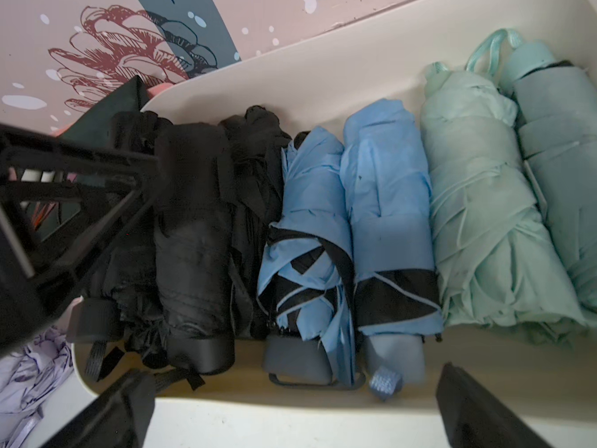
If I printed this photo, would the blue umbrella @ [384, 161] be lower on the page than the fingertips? No.
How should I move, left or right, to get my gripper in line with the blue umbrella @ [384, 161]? Confirmed: right.
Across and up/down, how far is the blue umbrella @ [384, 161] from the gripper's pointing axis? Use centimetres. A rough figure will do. The gripper should go 6 cm right and 3 cm up.
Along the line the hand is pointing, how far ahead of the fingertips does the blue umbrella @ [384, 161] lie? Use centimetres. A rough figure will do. 12 cm forward.
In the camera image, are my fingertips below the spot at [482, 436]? No.
